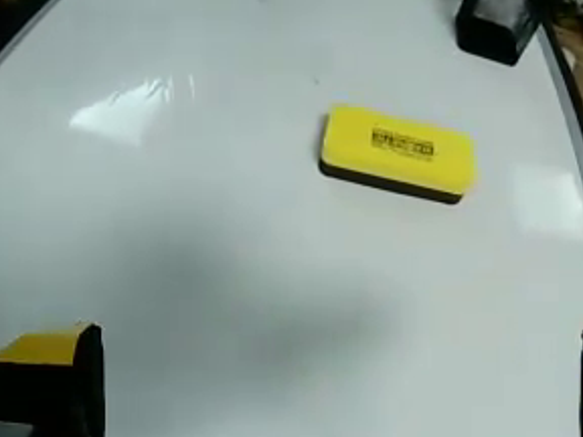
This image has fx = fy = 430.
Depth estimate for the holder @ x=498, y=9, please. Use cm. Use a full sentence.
Looking through the camera, the holder @ x=498, y=9 is about 34.2 cm away.
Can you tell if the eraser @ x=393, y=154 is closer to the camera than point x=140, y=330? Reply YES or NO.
NO
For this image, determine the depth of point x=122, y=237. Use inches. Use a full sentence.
Point x=122, y=237 has a depth from the camera of 10.4 in.
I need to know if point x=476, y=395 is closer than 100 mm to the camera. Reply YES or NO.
NO
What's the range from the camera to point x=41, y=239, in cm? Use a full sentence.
Measured from the camera, point x=41, y=239 is 25.5 cm away.
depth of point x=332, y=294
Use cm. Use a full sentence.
From where the picture was taken, point x=332, y=294 is about 25.8 cm away.
